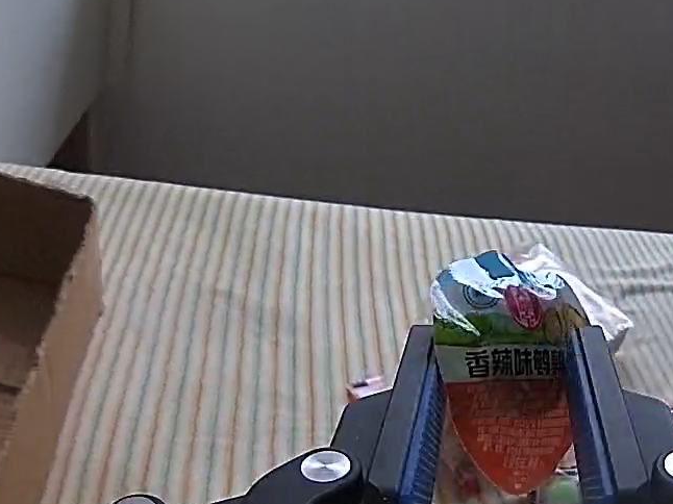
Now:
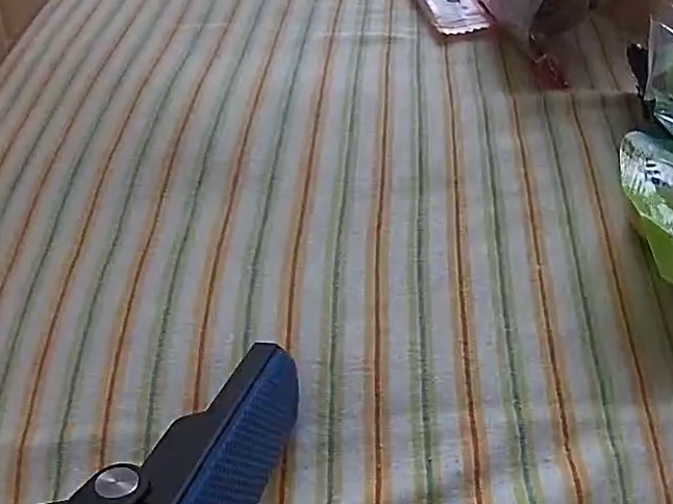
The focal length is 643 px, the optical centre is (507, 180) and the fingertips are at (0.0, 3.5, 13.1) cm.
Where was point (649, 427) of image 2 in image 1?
out of view
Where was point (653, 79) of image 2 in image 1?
[540, 498]
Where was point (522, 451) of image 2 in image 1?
out of view
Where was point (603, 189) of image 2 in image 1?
out of view
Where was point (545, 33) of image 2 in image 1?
[465, 460]
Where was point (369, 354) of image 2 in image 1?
out of view
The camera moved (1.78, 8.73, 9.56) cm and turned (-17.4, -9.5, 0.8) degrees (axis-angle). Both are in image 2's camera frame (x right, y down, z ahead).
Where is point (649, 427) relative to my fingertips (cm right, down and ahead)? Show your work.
Match in image 1: out of view, so can't triangulate
Depth ≈ 12.5 cm
Right of the camera ≈ 3.0 cm
Down from the camera ≈ 5.2 cm
From the fingertips = (right, down, depth) − fingertips = (3.0, 5.2, 12.5) − (0.0, 3.5, 13.1) = (3.0, 1.7, -0.6) cm
Between the fingers? maybe
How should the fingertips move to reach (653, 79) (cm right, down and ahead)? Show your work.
Match in image 1: (540, 498)
Lens distortion: too large to triangulate
Depth ≈ 18.3 cm
Right of the camera ≈ 4.3 cm
Down from the camera ≈ -3.0 cm
From the fingertips = (right, down, depth) − fingertips = (4.3, -3.0, 18.3) − (0.0, 3.5, 13.1) = (4.3, -6.5, 5.2) cm
Between the fingers? no
